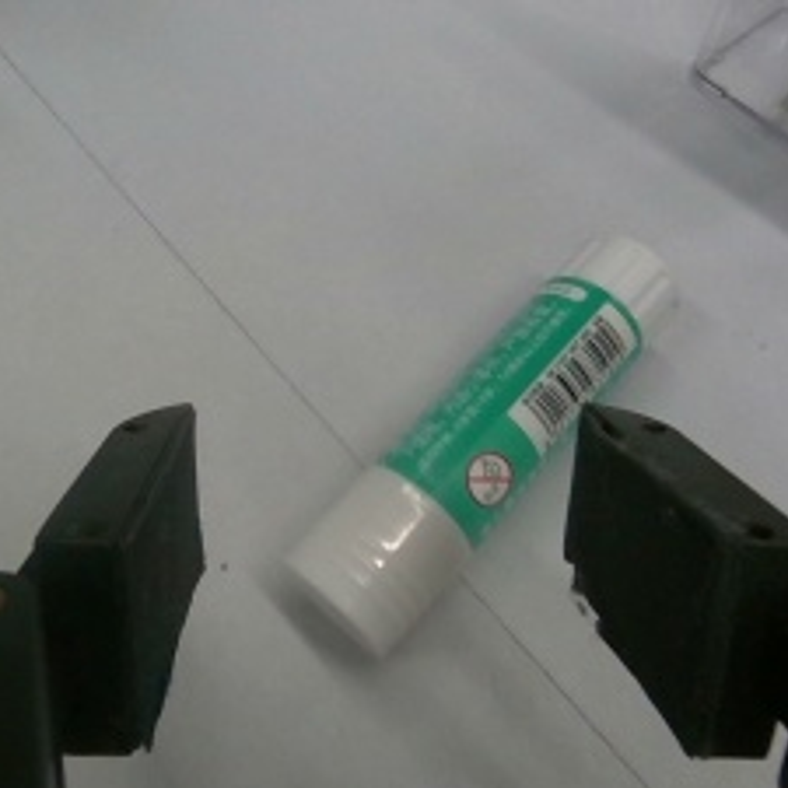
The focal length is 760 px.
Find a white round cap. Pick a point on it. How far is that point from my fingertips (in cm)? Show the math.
Where the fingertips would meet: pixel (377, 463), depth ≈ 11.2 cm
White round cap: pixel (383, 551), depth ≈ 13.3 cm
Forward = object depth - fingertip depth = 13.3 - 11.2 = 2.1 cm
Right of the fingertips ≈ 0.3 cm
Down from the fingertips ≈ 1.7 cm
Total distance = √(forward² + right² + down²) = √(2.1² + 0.3² + 1.7²) = 2.7 cm
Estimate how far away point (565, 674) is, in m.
0.144
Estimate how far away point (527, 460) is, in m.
0.141
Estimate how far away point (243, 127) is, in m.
0.211
